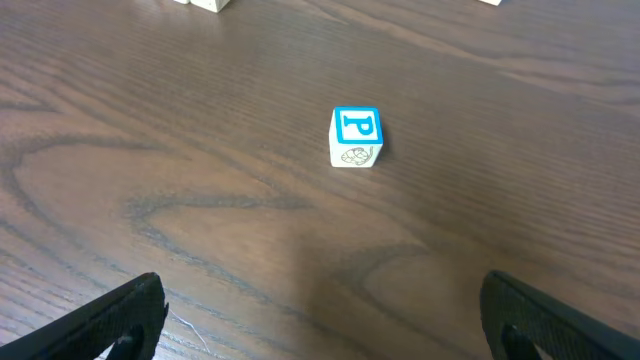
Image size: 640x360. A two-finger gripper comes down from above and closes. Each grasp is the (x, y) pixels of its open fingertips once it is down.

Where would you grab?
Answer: [[314, 144], [387, 145]]

